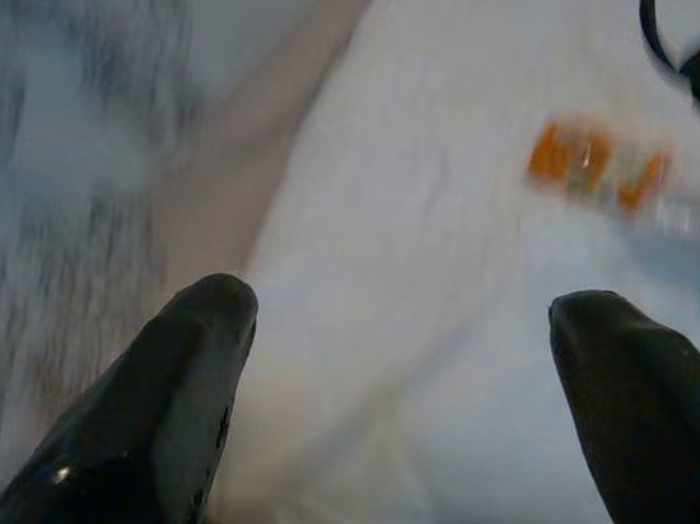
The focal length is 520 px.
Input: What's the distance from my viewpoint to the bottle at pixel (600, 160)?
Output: The estimated depth of the bottle at pixel (600, 160) from the camera is 0.389 meters.
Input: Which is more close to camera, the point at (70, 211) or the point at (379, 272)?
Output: Out of the point at (70, 211) and the point at (379, 272), closest to the camera is the point at (70, 211).
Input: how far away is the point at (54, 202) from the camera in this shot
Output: From the viewpoint of this photo, the point at (54, 202) is 0.277 meters away.
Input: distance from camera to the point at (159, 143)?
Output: The distance from the camera to the point at (159, 143) comes out to 0.365 meters.
